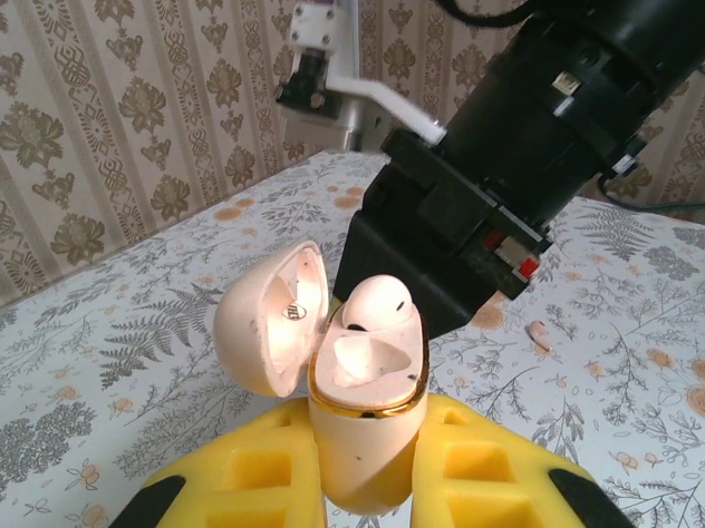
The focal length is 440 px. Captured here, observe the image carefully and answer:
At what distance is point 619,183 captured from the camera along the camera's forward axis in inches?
26.88

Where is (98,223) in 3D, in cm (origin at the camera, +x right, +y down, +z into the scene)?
(-34.2, -5.5, 58.5)

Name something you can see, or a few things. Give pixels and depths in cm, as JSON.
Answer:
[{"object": "white earbud", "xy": [376, 303], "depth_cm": 9.4}]

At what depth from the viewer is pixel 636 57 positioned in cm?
13.0

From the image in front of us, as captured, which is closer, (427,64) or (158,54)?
(158,54)

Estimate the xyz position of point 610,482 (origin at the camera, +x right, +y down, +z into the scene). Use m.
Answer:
(0.185, 0.157, 0.306)

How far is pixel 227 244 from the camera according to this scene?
587mm

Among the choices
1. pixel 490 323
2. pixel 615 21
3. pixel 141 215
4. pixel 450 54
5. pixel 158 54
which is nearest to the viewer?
pixel 615 21

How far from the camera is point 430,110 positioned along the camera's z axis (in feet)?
2.691

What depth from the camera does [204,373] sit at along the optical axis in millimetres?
402

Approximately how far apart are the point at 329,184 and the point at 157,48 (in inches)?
12.24

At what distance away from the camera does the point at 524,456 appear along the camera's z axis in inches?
2.52

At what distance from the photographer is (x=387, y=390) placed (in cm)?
7.3

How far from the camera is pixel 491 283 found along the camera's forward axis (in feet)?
0.478

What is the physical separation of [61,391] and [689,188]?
829 millimetres

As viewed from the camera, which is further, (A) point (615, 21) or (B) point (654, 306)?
(B) point (654, 306)

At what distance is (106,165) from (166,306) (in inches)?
9.01

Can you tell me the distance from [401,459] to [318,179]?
27.76 inches
